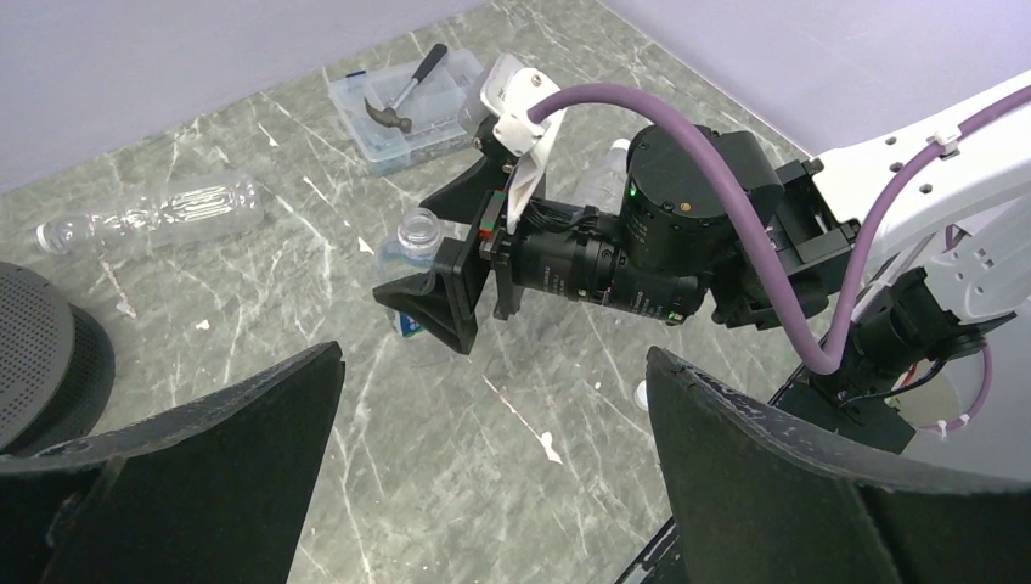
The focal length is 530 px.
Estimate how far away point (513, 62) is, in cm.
25.6
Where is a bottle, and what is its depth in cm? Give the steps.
Position in the image: (187, 212)
Endpoints: (138, 190), (152, 249)
Apparent size = √((152 − 138)² + (249 − 190)²) = 61 px
Physical size ≈ 6.7 cm
Depth = focal length × physical size ÷ apparent size = 530 × 6.7 ÷ 61 = 58.2 cm
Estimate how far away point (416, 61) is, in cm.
68.5
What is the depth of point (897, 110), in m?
0.707
